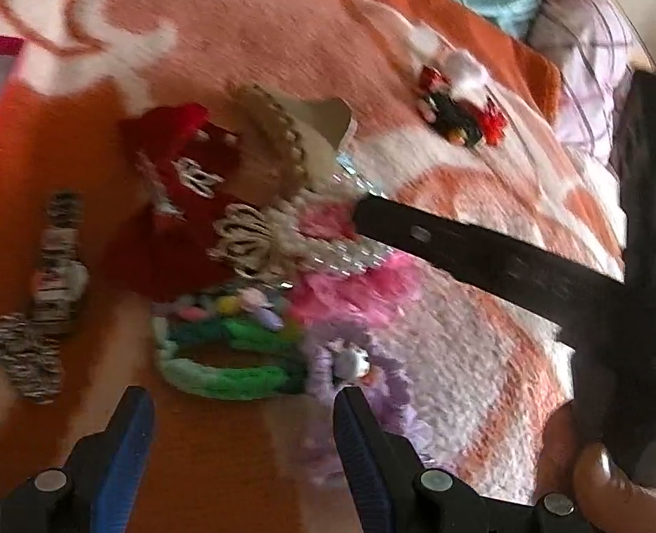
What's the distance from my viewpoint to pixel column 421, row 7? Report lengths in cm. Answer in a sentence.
The distance between the lens and pixel column 421, row 7 is 53.8 centimeters.
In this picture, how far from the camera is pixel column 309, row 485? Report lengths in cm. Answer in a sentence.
Pixel column 309, row 485 sits 15.8 centimeters from the camera.
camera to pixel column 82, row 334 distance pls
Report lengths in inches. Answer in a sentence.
In this image, the depth of pixel column 82, row 334 is roughly 6.6 inches.
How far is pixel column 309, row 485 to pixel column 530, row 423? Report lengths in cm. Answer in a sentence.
A string stretched from pixel column 309, row 485 to pixel column 530, row 423 would measure 15.2 centimeters.
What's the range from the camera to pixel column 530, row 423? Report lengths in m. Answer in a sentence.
The camera is separated from pixel column 530, row 423 by 0.233 meters.
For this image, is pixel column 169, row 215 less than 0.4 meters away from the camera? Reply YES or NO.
YES
